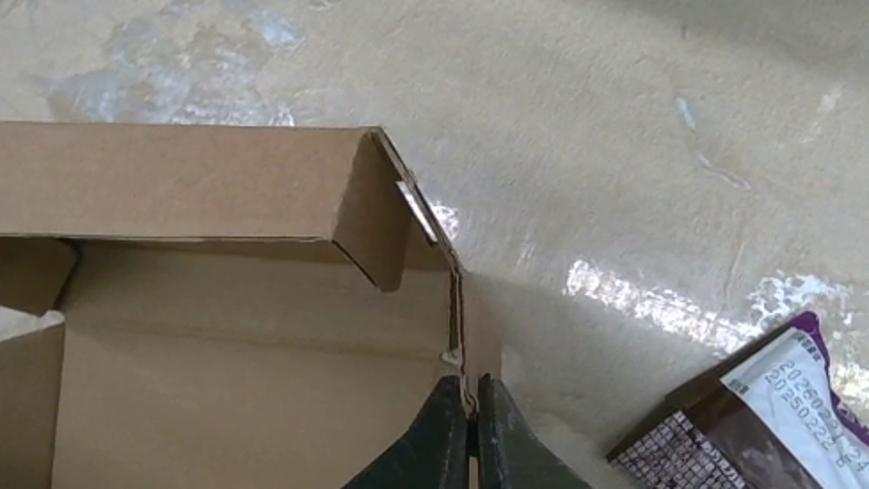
Question: As the image shows it, is the brown-and-purple packet near x=752, y=443 left or right of the box near x=258, y=287?
(a) left
(b) right
Answer: (b) right

Question: Direction in the image for moving the brown-and-purple packet near x=752, y=443 to the box near x=258, y=287? Pick up or down.
(a) up
(b) down
Answer: (a) up

Question: Advancing 100 mm: do the gripper fingertips pass the box near x=258, y=287?
(a) Yes
(b) No
Answer: (a) Yes

